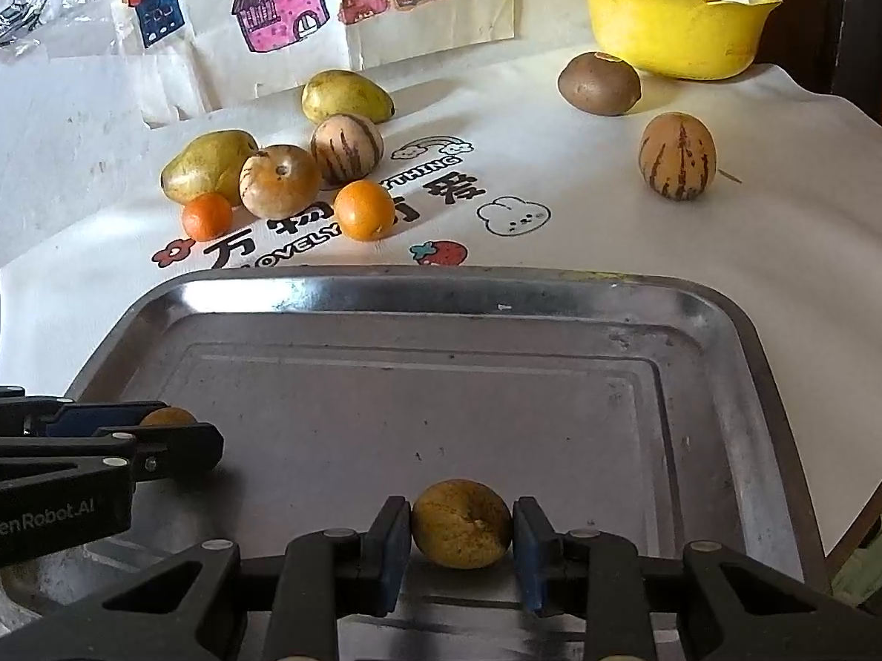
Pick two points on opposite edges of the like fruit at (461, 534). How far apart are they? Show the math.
True span ≈ 2.4 cm
Opposite edges: (461, 478), (461, 569)
Span in the image = 569 − 478 = 91 px
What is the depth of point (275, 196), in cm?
30.7
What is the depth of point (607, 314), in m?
0.243
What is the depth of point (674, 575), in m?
0.088
